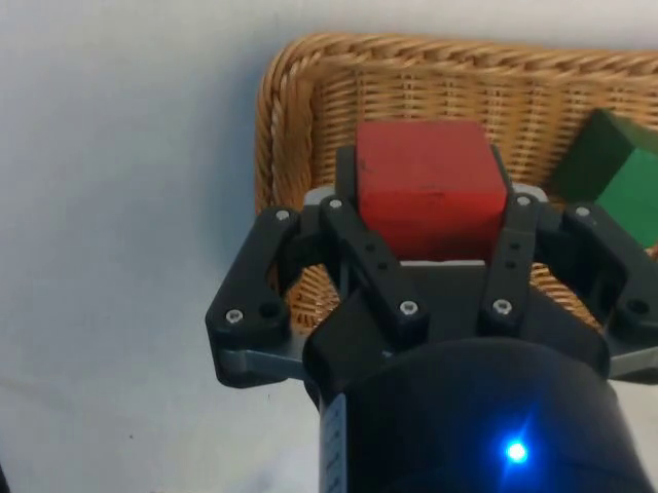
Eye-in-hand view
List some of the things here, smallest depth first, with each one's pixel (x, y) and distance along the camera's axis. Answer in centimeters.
green block: [612, 162]; 32.6 cm
wicker basket: [531, 103]; 35.7 cm

